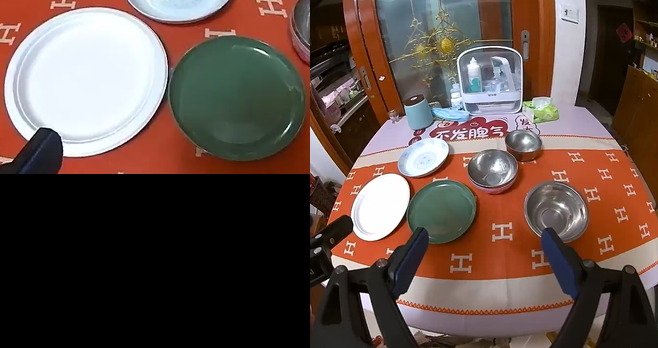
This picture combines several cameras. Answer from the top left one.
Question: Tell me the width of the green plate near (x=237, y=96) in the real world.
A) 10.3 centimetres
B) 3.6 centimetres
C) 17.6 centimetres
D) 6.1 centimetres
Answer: C)

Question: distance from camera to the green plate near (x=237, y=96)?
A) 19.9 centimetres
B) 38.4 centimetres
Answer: B)

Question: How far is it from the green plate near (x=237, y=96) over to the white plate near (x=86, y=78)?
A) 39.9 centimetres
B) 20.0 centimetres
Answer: B)

